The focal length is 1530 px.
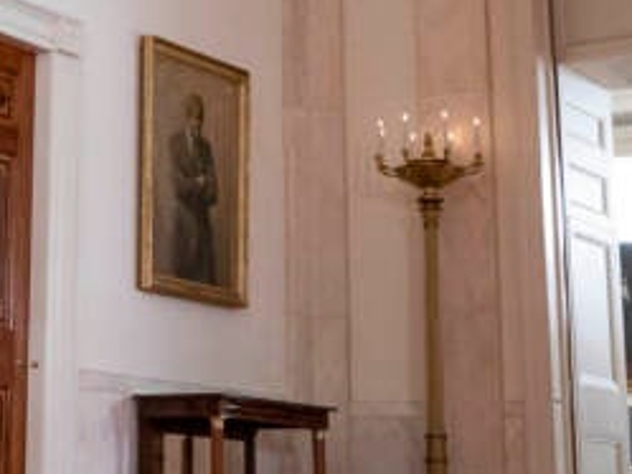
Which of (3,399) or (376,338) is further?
(376,338)

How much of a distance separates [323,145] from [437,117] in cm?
79

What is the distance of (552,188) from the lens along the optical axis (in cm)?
891

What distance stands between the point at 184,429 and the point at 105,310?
29.3 inches

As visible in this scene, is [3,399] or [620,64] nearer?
[3,399]

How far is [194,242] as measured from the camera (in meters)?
8.59

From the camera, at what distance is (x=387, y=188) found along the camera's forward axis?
9.33m

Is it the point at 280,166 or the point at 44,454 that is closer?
the point at 44,454

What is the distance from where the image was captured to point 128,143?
27.1 ft

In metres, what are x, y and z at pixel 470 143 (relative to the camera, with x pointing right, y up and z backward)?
(0.88, 0.54, -8.95)

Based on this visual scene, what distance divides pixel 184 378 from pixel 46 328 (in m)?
1.12

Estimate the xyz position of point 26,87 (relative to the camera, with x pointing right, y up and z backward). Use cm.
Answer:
(-149, 77, -779)

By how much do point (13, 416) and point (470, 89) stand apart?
335 cm

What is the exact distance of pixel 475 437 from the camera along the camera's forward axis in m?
8.80

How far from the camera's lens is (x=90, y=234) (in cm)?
791

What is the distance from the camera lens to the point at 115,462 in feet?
25.7

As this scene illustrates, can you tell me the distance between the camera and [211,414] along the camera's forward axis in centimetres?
761

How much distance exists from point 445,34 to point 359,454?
8.36 feet

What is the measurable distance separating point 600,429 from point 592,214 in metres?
1.28

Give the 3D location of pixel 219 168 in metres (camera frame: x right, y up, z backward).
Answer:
(-0.56, 0.40, -8.89)

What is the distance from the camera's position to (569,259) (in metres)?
8.93
